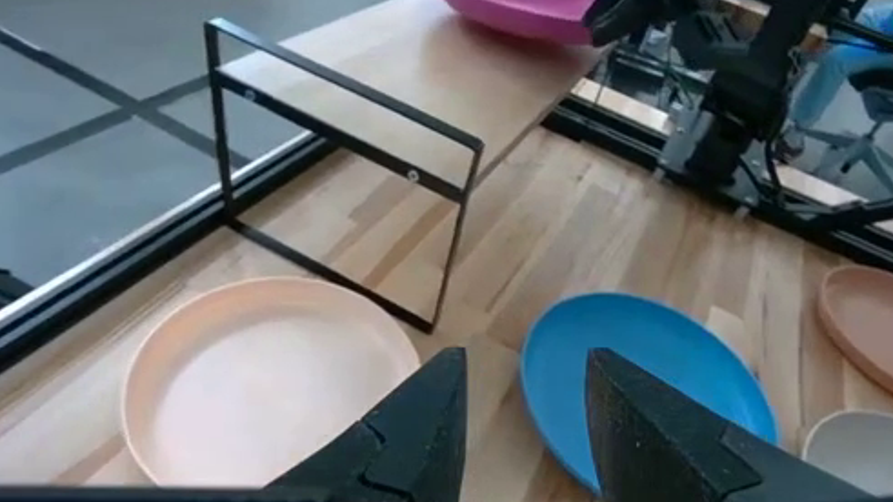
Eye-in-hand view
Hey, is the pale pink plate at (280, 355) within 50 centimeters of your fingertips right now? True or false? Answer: True.
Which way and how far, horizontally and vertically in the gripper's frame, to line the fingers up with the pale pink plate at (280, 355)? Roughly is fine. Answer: Left by 15 centimeters; down by 14 centimeters.
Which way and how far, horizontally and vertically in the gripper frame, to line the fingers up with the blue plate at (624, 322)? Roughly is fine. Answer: Right by 11 centimeters; down by 16 centimeters.
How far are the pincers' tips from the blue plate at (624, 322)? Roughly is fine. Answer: 41 centimeters.
